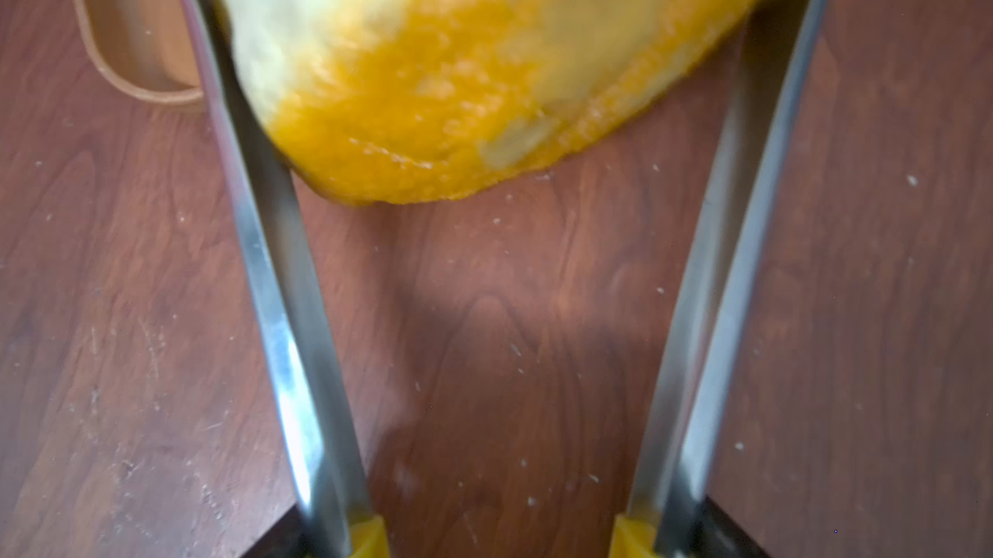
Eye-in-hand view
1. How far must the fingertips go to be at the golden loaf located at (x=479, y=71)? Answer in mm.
The golden loaf located at (x=479, y=71) is 90 mm away.
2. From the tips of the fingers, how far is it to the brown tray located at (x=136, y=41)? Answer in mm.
That's about 179 mm.
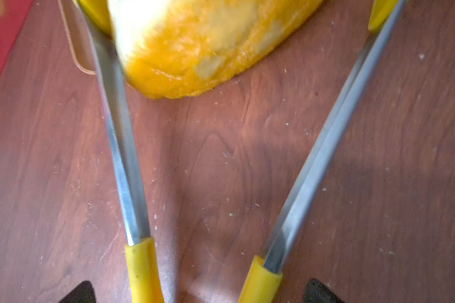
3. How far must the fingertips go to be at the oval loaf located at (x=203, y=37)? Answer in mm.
The oval loaf located at (x=203, y=37) is 113 mm away.
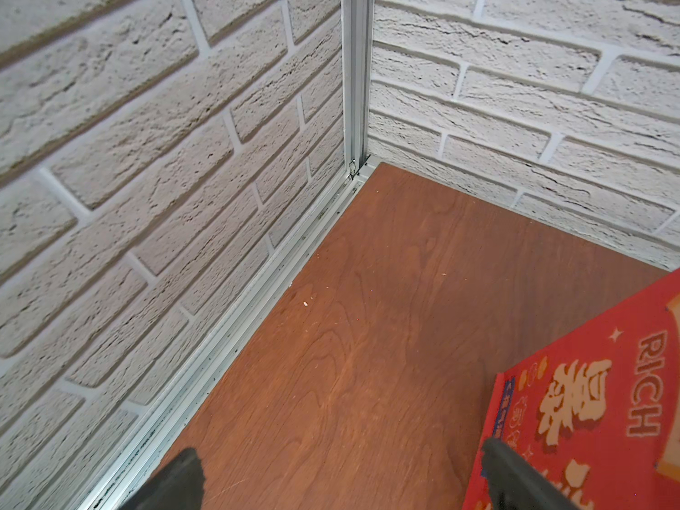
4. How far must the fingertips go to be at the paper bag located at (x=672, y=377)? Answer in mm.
The paper bag located at (x=672, y=377) is 173 mm away.
